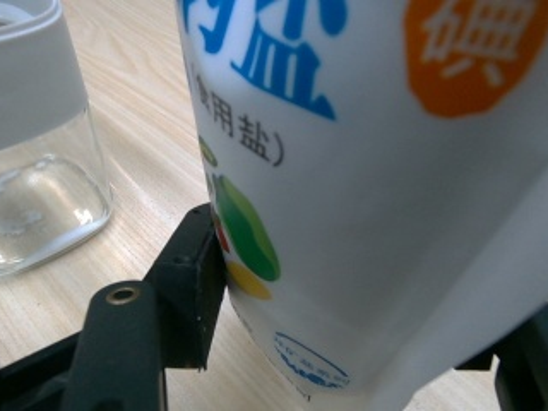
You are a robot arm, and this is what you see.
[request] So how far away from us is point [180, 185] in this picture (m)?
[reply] 0.218 m.
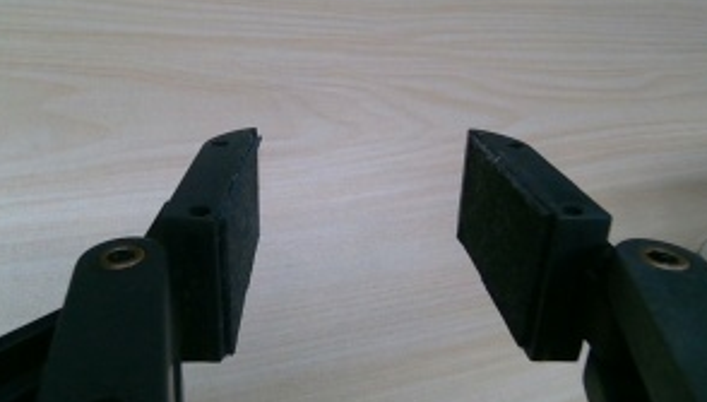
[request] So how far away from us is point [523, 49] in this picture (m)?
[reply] 0.315 m.
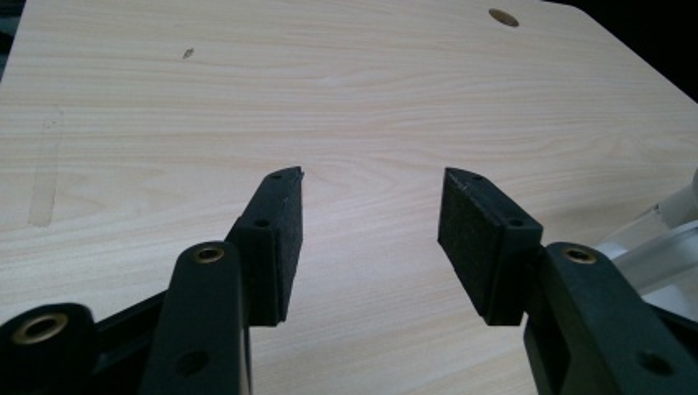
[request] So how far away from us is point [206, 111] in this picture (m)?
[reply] 0.258 m.
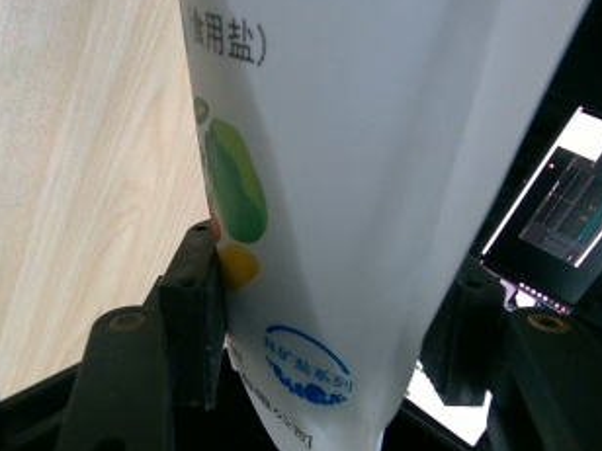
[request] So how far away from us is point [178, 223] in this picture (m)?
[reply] 0.315 m.
